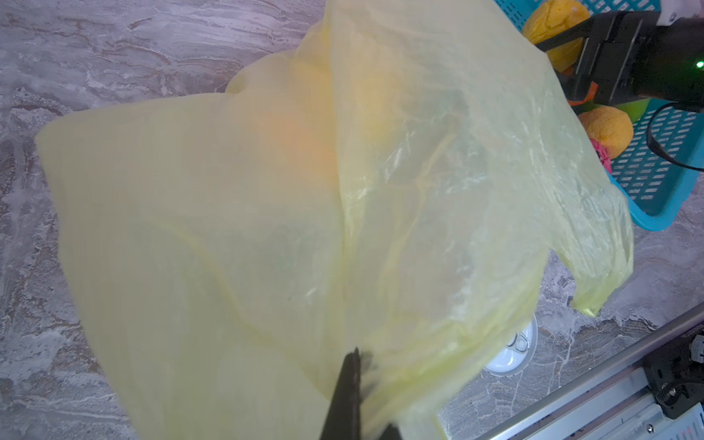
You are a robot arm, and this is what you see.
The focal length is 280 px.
**Question:** For the point at (271, 53) and the point at (71, 382), how much farther from the camera is the first?
**Answer:** It's 63 mm deeper.

**Question:** Does the gap between the lens and the point at (593, 28) exceed 110 mm? (yes/no)
**Answer:** Yes.

**Question:** Estimate how far from the lens the point at (484, 425) is.
**Answer:** 305 mm from the camera.

**Question:** Looking at this photo, what's the depth of the point at (651, 163)?
**Answer:** 304 mm or so.

**Question:** Guess how far the point at (658, 41) is from the lens.
**Answer:** I'd estimate 211 mm.

**Question:** Kindly provide the distance between the point at (593, 28) and the point at (651, 163).
**Answer:** It comes to 182 mm.

